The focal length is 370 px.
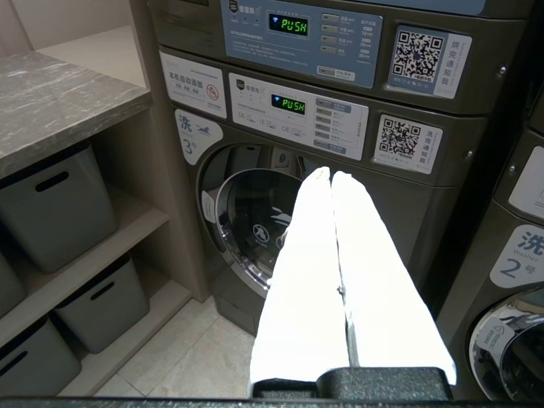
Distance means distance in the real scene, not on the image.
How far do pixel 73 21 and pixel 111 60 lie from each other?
23.9 centimetres

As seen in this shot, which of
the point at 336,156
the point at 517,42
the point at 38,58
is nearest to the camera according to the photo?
the point at 517,42

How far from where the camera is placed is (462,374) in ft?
2.631

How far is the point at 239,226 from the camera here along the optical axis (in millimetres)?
1002

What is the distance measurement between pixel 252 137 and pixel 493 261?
0.502m

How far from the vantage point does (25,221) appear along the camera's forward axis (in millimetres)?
877

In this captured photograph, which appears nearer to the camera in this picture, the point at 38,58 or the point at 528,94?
the point at 528,94

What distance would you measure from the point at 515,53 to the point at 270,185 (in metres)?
0.521

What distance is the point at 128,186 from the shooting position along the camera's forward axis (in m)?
1.228

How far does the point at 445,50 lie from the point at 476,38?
0.038 meters

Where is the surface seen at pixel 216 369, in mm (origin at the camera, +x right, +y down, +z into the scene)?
(-183, 552, 1237)

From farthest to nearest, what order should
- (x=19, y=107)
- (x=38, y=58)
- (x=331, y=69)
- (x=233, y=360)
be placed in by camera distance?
(x=233, y=360) → (x=38, y=58) → (x=19, y=107) → (x=331, y=69)

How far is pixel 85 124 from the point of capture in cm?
79.2

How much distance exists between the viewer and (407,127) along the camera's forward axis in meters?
0.570

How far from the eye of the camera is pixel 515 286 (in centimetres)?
61.0

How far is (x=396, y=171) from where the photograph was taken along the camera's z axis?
0.627m

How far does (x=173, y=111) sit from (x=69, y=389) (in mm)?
894

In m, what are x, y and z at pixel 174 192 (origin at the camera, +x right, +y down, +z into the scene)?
(-0.276, -0.031, 1.079)

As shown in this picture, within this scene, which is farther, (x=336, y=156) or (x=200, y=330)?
(x=200, y=330)

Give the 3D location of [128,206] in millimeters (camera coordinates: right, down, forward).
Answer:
(-448, 9, 1196)

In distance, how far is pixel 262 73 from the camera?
25.75 inches

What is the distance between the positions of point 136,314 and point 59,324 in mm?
236

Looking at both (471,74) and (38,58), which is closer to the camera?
(471,74)
